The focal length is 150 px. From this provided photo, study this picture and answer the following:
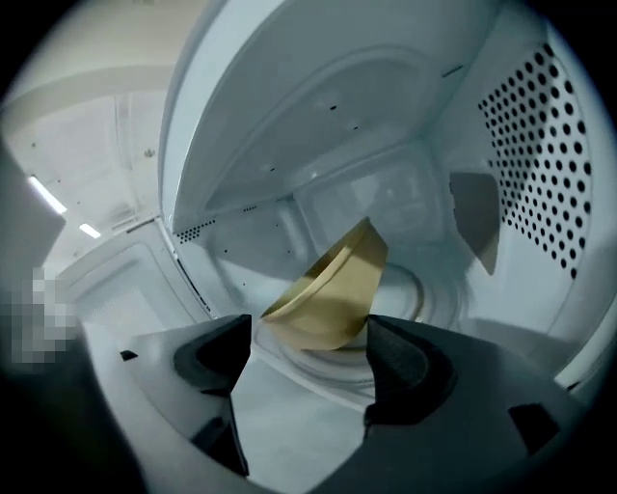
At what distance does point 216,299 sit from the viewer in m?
0.198

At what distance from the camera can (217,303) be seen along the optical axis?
0.647ft

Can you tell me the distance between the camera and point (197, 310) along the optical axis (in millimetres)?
172

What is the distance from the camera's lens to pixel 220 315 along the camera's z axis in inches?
7.69

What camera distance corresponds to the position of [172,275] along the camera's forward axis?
0.503ft

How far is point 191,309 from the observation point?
6.52 inches
